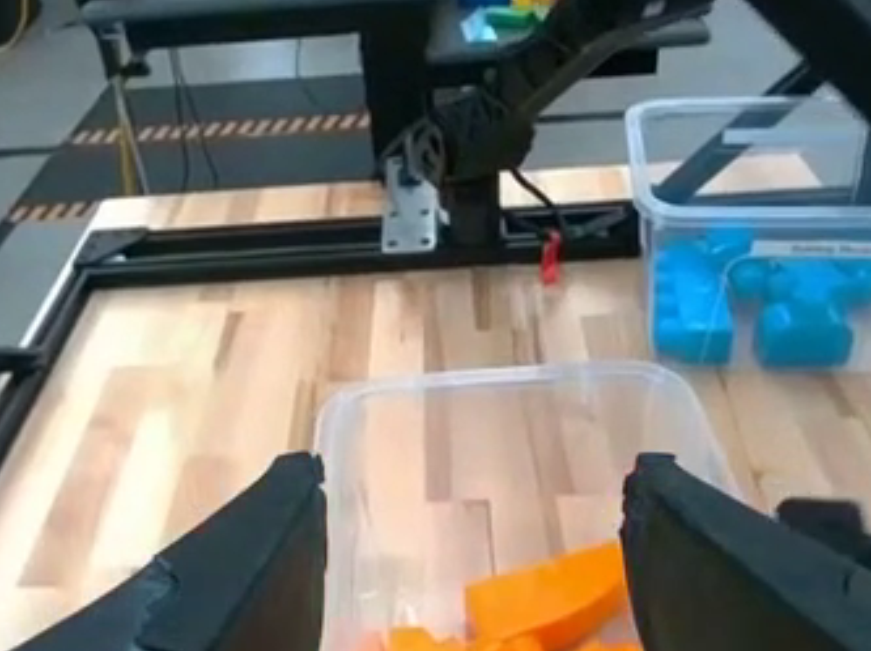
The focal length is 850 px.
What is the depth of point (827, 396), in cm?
61.3
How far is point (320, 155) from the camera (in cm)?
289.9
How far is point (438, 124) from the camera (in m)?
0.72
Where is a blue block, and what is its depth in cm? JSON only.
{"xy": [801, 333], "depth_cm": 62.0}
